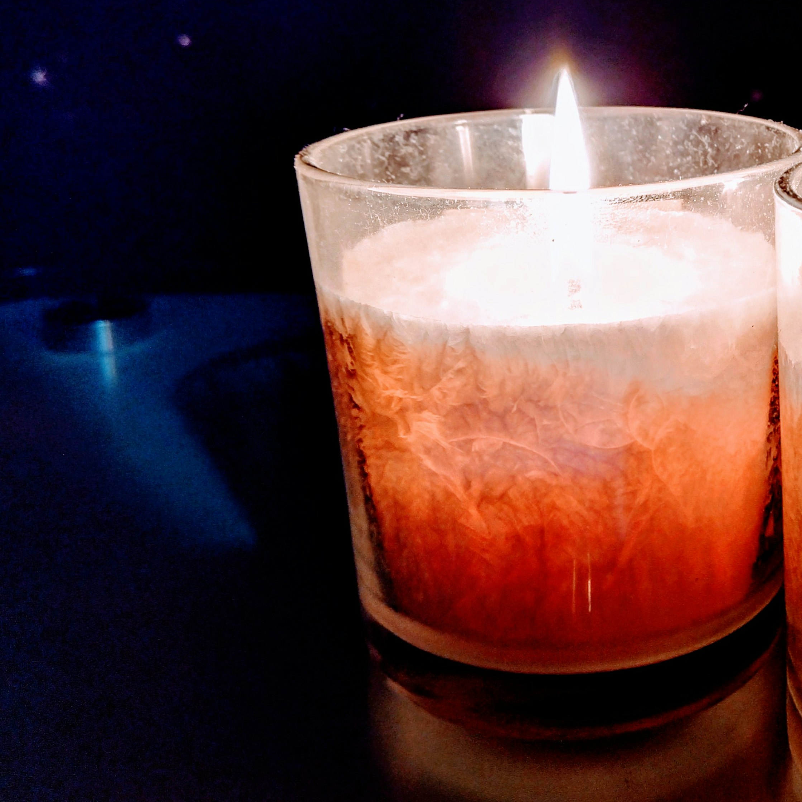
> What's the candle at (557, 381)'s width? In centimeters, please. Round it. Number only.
8
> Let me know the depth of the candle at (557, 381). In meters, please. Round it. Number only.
0.21
